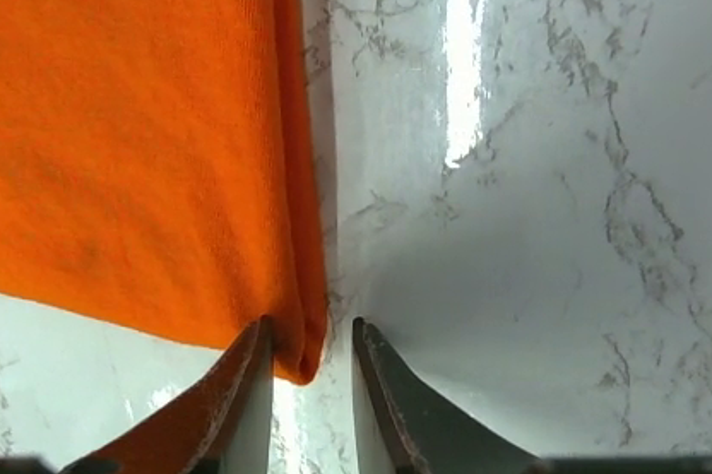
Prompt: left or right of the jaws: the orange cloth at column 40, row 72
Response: Left

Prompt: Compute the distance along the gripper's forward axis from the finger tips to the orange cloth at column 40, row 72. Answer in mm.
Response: 52 mm

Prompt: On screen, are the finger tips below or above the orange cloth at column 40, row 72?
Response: Below

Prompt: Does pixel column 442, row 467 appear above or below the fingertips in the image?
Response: Below

